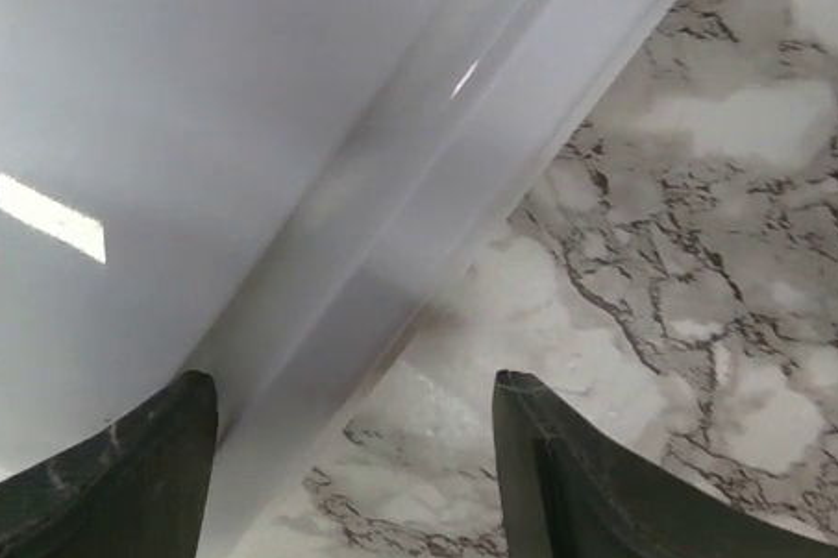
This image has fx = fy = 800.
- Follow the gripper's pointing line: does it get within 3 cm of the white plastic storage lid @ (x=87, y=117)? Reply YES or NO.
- NO
